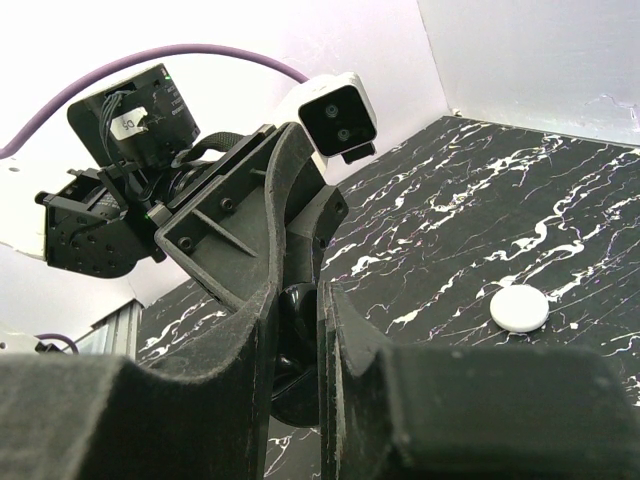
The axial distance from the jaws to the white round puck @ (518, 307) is 98 mm.
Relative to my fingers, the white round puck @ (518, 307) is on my right.
